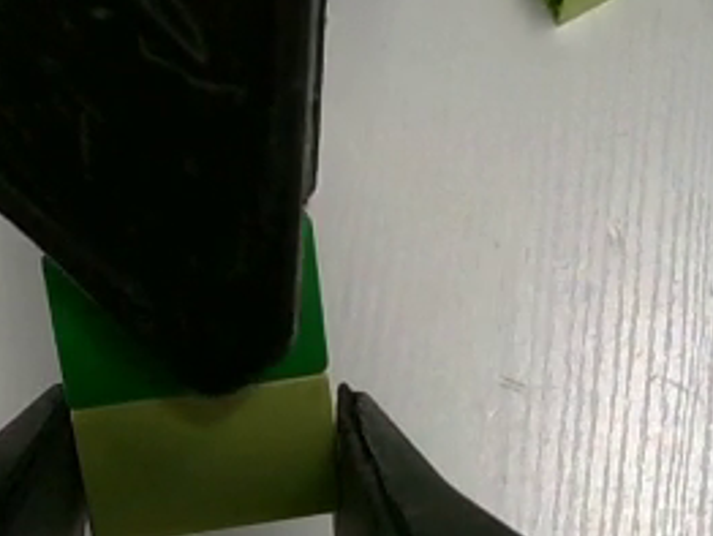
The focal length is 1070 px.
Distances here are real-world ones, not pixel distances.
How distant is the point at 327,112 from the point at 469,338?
0.077 metres

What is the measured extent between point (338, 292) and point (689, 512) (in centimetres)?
11.1

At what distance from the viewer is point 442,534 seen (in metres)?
0.094

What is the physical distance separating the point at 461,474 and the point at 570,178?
8.8 cm

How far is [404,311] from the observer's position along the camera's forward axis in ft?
0.992

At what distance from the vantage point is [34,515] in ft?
0.339

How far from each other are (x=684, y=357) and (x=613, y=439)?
0.096 feet

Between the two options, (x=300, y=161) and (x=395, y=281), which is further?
(x=395, y=281)

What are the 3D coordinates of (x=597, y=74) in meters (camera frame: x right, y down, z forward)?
(0.067, -0.054, 0.309)

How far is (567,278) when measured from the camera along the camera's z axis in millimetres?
301

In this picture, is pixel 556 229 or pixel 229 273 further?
pixel 556 229

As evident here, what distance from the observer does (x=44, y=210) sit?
0.104 m

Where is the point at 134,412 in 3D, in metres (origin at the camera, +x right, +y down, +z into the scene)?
(-0.027, 0.017, 0.125)

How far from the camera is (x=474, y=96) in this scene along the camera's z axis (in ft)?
1.019

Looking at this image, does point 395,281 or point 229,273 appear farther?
point 395,281

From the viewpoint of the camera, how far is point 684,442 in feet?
0.958

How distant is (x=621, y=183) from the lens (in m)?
0.304

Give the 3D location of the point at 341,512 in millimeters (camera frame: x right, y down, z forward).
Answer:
(-2, 30, 131)

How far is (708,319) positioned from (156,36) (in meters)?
0.230

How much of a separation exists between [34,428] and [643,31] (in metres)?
0.238

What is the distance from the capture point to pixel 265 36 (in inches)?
3.92
